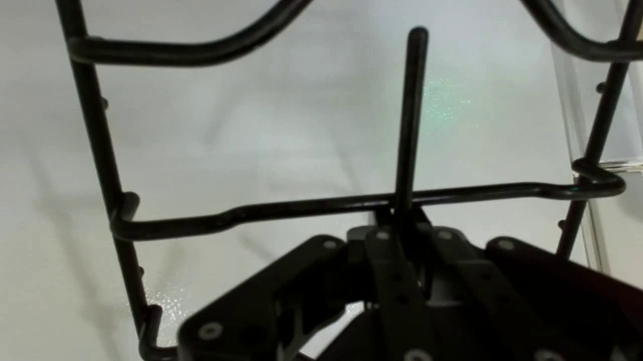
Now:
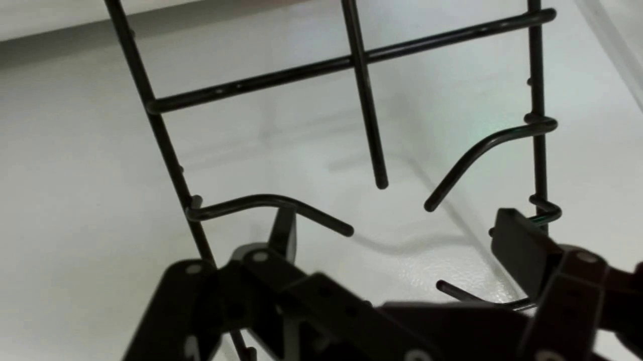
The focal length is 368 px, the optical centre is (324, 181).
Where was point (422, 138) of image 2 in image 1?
[365, 124]
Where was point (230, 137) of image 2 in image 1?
[160, 77]
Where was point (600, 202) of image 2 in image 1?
[504, 217]
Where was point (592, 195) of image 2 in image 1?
[500, 210]
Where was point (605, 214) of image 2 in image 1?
[505, 228]
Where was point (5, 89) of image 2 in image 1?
out of view
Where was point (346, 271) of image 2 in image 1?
[263, 243]
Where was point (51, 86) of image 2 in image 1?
out of view
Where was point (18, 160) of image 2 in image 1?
out of view
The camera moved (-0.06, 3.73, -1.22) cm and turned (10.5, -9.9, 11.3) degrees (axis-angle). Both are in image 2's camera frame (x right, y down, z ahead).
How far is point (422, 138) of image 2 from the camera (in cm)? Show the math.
Match in image 1: (365, 124)
Lens distortion: small
With the camera's turn undone = (365, 124) rotated by (-10.5, 9.9, -11.3) degrees = (424, 177)
Disparity in y = 177 - 138 = 39 px
Pixels from centre = 177 - 181 = -4 px
Depth = (focal length * move down - pixels from centre * move ahead) / disparity = (368 * 3.73 - (-4) * (-1.22)) / 39 = (1372.64 - 4.88) / 39 = 1367.76 / 39 = 35.1 cm
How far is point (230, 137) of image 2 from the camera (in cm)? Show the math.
Match in image 1: (160, 77)
Lens distortion: small
With the camera's turn undone = (160, 77) rotated by (-10.5, 9.9, -11.3) degrees = (225, 176)
Disparity in y = 176 - 137 = 39 px
Pixels from centre = 176 - 181 = -5 px
Depth = (focal length * move down - pixels from centre * move ahead) / disparity = (368 * 3.73 - (-5) * (-1.22)) / 39 = (1372.64 - 6.1) / 39 = 1366.54 / 39 = 35.0 cm
